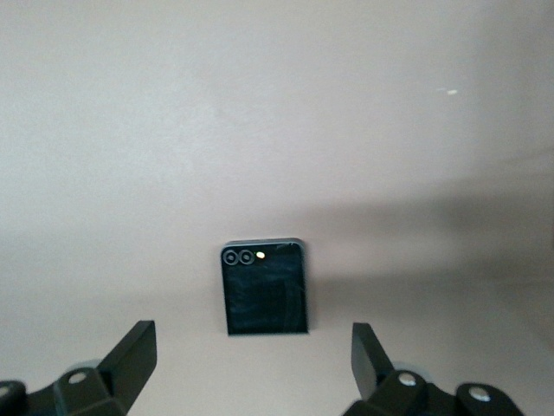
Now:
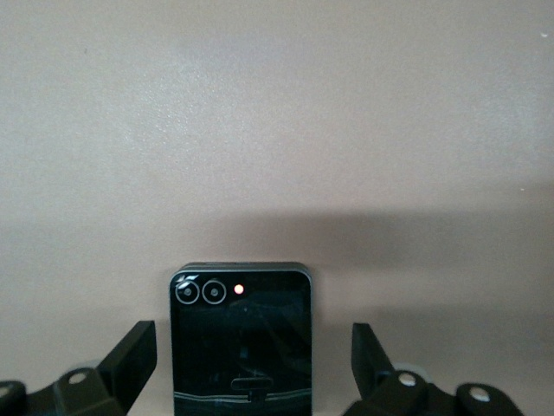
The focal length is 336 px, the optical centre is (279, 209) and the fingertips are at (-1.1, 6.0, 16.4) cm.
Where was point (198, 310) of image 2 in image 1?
[238, 268]
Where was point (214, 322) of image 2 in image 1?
[247, 275]
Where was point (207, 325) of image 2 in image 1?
[243, 277]
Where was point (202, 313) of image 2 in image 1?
[240, 270]
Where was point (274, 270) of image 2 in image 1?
[280, 243]
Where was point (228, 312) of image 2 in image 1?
[255, 269]
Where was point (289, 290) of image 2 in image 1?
[292, 254]
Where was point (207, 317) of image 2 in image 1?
[243, 272]
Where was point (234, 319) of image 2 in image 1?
[259, 273]
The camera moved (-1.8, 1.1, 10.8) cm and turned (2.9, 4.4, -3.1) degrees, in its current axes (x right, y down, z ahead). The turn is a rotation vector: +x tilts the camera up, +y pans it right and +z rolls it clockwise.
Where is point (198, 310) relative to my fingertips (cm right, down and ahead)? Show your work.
Match in image 1: (238, 268)
Lens distortion: small
With the camera's turn undone = (238, 268) rotated by (-2.9, -4.4, 3.1) degrees = (207, 284)
Parallax in y = 284 - 310 = -26 px
Pixels from centre = 284 - 209 = 75 px
Depth = (focal length × move down - pixels from centre × move ahead) / parallax = (336 × 1.1 - 75 × 10.8) / (-26) = (369.6 - 810) / (-26) = -440.4 / (-26) = 16.9 cm
Right of the camera = (x - centre x) × depth / focal length = (198 - 279) × 16.9 / 336 = -4.1 cm
Down from the camera = (y - centre y) × depth / focal length = (310 - 209) × 16.9 / 336 = 5.1 cm
From the fingertips = (right, down, depth) - fingertips = (-4.1, 5.1, 16.9) - (-1.1, 6.0, 16.4) = (-3.0, -0.9, 0.5) cm
Between the fingers? maybe
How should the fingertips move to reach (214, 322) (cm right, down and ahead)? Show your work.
Match in image 1: (247, 275)
Lens distortion: small
With the camera's turn undone = (247, 275) rotated by (-2.9, -4.4, 3.1) degrees = (216, 291)
Parallax in y = 291 - 322 = -31 px
Pixels from centre = 291 - 209 = 82 px
Depth = (focal length × move down - pixels from centre × move ahead) / parallax = (336 × 1.1 - 82 × 10.8) / (-31) = (369.6 - 885.6) / (-31) = -516 / (-31) = 16.6 cm
Right of the camera = (x - centre x) × depth / focal length = (214 - 279) × 16.6 / 336 = -3.2 cm
Down from the camera = (y - centre y) × depth / focal length = (322 - 209) × 16.6 / 336 = 5.6 cm
From the fingertips = (right, down, depth) - fingertips = (-3.2, 5.6, 16.6) - (-1.1, 6.0, 16.4) = (-2.1, -0.4, 0.2) cm
Between the fingers? maybe
